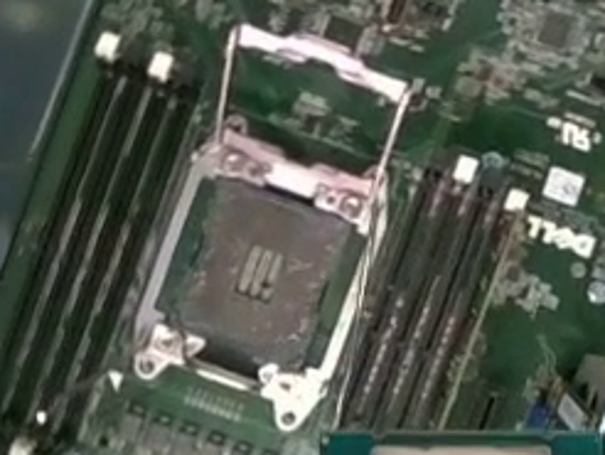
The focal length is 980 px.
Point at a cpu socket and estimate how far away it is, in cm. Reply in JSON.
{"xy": [257, 279], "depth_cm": 36.1}
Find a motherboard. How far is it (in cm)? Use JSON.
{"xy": [372, 183], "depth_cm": 35.3}
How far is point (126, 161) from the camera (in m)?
0.36
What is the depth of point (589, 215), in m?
0.36
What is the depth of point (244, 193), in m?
0.36
